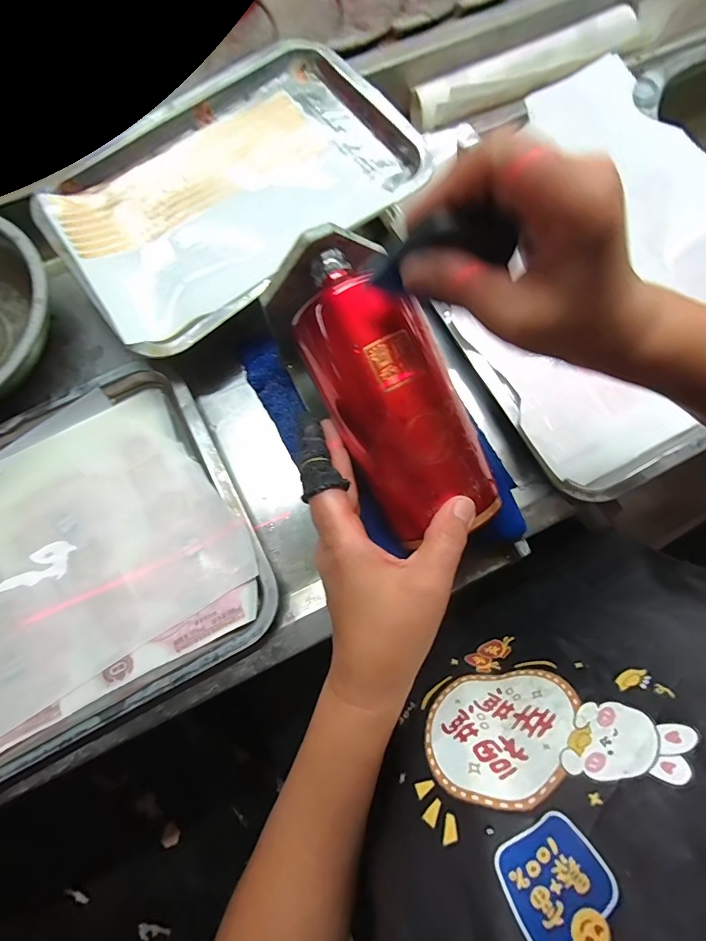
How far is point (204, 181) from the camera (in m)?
0.34
